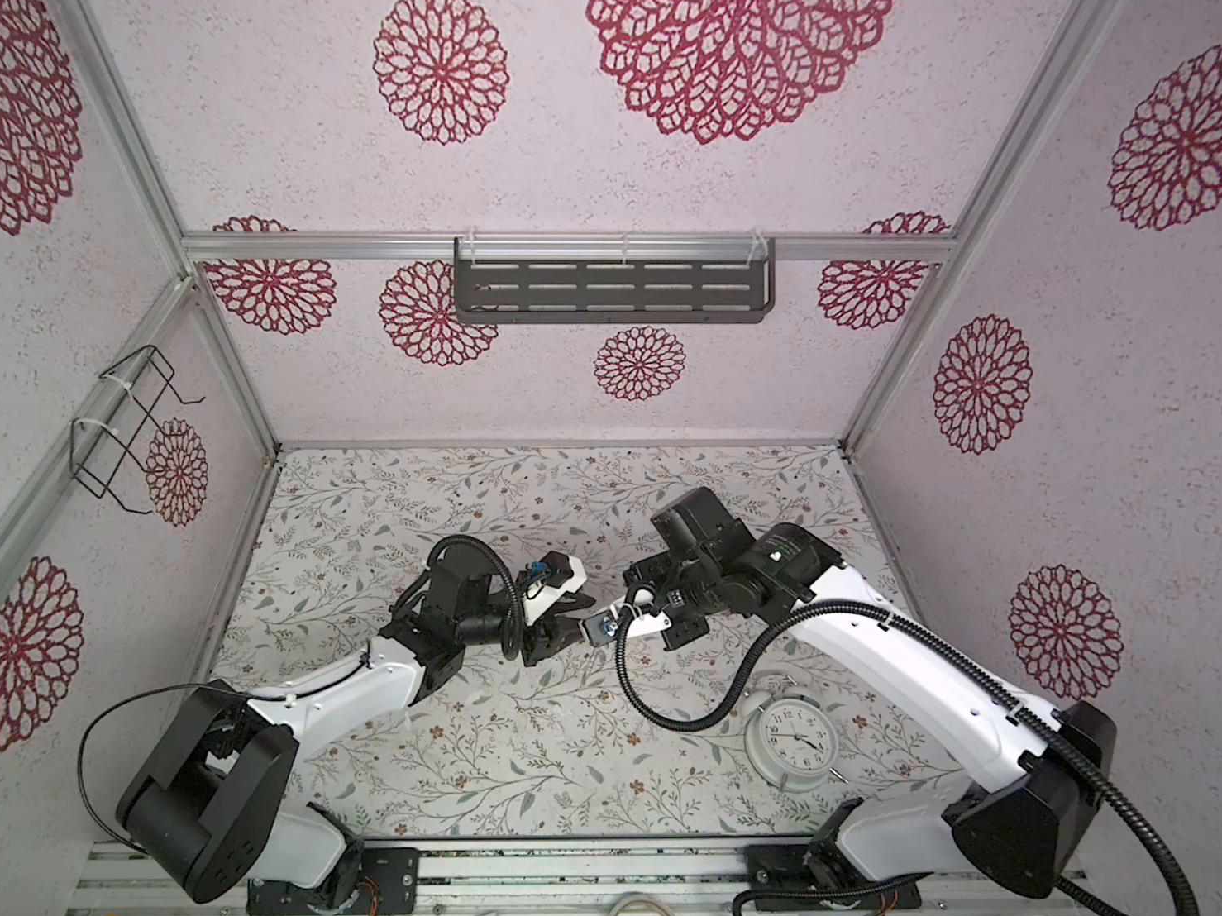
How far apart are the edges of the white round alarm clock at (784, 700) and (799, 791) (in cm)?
11.4
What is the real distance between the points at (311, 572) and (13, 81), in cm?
71.2
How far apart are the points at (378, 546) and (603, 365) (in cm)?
53.1
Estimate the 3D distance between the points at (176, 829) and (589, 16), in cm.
92.7
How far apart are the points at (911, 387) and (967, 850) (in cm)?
86.4
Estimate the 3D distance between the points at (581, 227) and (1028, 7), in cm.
58.7
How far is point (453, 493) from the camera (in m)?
1.163
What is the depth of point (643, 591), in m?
0.652
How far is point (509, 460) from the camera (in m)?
1.213
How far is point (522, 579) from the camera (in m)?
0.750
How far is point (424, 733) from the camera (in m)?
0.877
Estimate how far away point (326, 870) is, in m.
0.638
